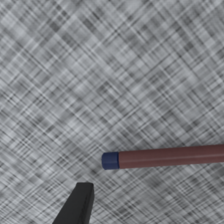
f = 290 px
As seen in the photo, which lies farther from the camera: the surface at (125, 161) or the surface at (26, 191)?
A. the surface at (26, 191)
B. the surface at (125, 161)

A

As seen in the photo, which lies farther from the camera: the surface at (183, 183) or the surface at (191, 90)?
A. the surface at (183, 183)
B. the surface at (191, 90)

A

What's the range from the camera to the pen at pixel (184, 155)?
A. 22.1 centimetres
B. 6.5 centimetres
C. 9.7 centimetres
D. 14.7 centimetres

D

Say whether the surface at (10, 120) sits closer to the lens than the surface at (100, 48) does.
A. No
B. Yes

A

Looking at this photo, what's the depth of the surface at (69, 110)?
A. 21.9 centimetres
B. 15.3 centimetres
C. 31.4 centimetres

B

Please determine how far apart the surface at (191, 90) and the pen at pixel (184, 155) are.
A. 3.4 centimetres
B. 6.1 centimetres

A

